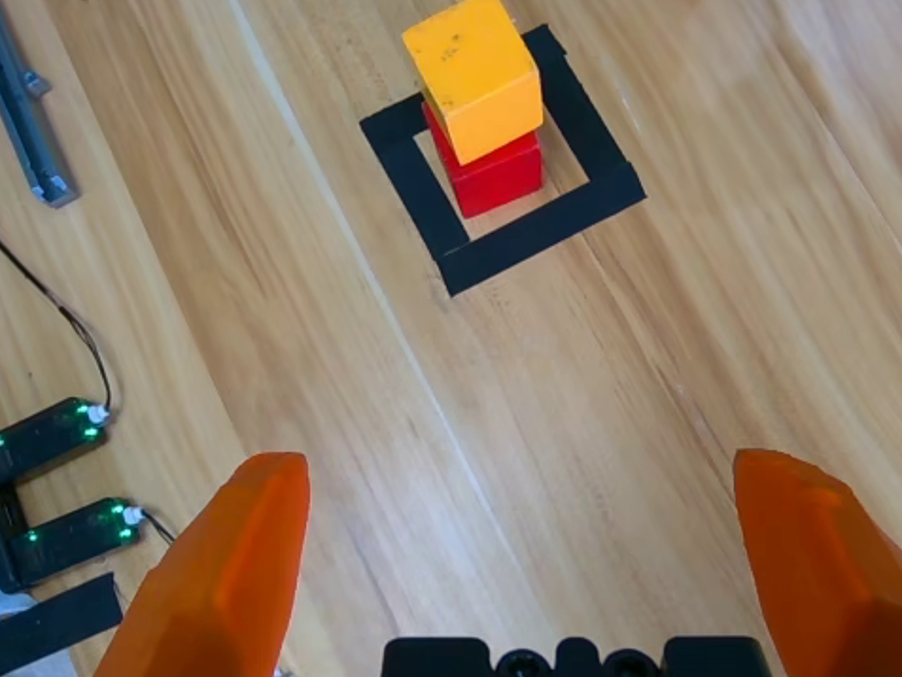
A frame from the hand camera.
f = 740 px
With y growing downward, would a filter keeping objects whose y is smaller than the y of the yellow cube near (469, 55) keep the red cube near (503, 174)?
=> no
With scissors working down from the picture's top, which of the red cube near (503, 174) or the yellow cube near (469, 55) do they reach first?
=> the yellow cube
